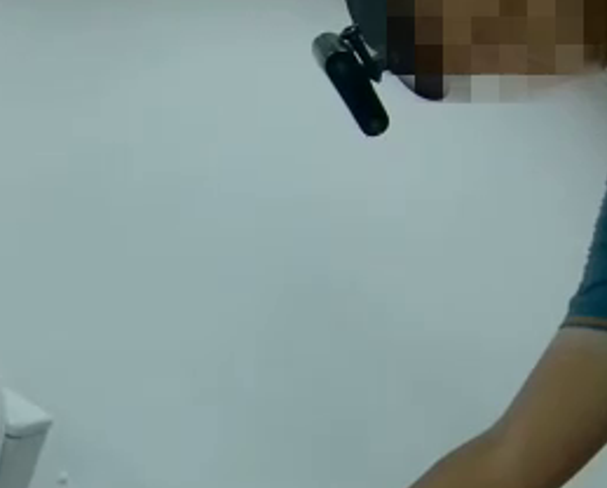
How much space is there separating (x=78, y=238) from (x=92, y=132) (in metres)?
0.365

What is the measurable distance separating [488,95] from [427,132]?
0.319 m

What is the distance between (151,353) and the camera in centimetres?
79.7

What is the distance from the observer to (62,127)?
103.5 cm

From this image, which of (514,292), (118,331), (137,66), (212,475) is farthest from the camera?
(137,66)

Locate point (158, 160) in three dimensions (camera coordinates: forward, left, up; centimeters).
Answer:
(99.9, 40.2, 25.7)

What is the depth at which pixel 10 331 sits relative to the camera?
779mm

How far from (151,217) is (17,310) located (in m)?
0.485

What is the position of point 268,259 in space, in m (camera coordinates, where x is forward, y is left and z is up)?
(0.913, 0.087, -0.037)

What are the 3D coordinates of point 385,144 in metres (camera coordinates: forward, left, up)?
(1.076, -0.234, 0.287)

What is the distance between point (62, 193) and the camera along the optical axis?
0.946m

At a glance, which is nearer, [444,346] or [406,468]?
[406,468]

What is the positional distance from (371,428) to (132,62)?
135.1 centimetres

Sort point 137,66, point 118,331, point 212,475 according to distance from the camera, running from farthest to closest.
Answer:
point 137,66 > point 118,331 > point 212,475

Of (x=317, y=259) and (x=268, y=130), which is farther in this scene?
(x=268, y=130)

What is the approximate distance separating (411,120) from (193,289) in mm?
807

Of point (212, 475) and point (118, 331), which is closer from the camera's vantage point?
point (212, 475)

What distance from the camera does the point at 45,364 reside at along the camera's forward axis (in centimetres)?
75.6

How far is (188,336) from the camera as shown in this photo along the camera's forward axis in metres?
0.821

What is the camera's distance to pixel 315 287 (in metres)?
0.897

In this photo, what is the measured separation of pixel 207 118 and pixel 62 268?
609 millimetres

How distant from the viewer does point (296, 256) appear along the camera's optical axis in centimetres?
92.2

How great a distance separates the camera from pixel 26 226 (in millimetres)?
901
